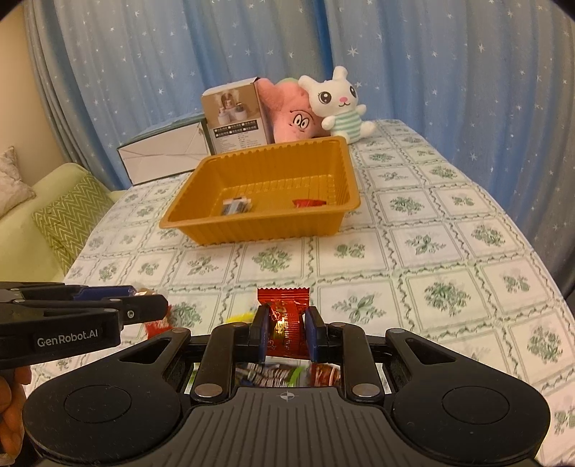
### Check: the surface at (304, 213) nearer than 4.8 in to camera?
No

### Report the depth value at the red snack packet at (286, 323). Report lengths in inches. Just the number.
5.2

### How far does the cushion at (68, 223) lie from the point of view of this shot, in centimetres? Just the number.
92.9

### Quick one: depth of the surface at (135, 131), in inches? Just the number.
39.9

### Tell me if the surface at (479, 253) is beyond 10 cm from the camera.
Yes

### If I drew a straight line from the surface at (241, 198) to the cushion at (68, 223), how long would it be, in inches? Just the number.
41.5

